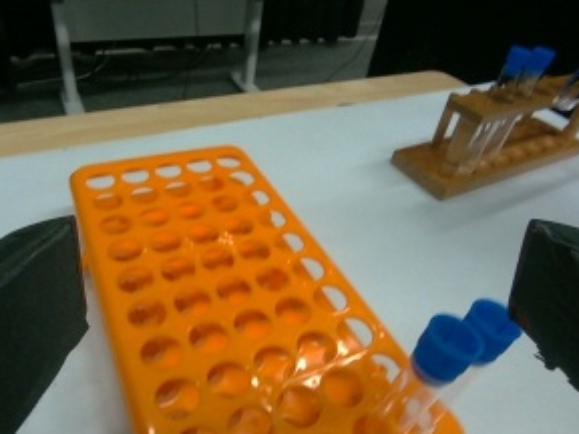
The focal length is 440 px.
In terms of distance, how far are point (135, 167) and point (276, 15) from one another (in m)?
2.354

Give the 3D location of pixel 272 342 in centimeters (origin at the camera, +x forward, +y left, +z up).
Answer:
(20.3, 0.8, -5.8)

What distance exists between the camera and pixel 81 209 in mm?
249

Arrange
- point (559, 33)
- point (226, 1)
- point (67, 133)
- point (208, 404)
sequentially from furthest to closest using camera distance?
1. point (226, 1)
2. point (559, 33)
3. point (67, 133)
4. point (208, 404)

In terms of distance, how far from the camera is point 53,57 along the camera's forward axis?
6.424ft

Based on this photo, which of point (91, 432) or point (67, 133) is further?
point (67, 133)

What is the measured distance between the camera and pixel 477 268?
0.342 meters

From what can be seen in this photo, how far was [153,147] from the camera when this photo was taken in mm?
397

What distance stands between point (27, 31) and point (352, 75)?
1575 mm

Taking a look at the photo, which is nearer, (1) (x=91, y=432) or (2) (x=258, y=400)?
(2) (x=258, y=400)

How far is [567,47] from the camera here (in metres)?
1.056

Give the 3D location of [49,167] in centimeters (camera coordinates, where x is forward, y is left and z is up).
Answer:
(35.0, 20.1, 4.1)

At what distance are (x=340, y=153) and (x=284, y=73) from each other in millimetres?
1917

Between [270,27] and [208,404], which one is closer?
[208,404]

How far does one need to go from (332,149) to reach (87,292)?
0.901ft

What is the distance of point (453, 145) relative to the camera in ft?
1.303

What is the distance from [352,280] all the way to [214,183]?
118mm

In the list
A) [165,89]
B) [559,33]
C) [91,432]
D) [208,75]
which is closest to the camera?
[91,432]

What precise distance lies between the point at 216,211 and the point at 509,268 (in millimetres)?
233

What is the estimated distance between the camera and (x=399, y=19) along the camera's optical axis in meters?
1.519

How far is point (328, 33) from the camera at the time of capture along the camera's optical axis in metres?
2.656

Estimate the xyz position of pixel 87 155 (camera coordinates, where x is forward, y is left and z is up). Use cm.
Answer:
(37.2, 17.8, 5.4)

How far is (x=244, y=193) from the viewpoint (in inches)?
11.27
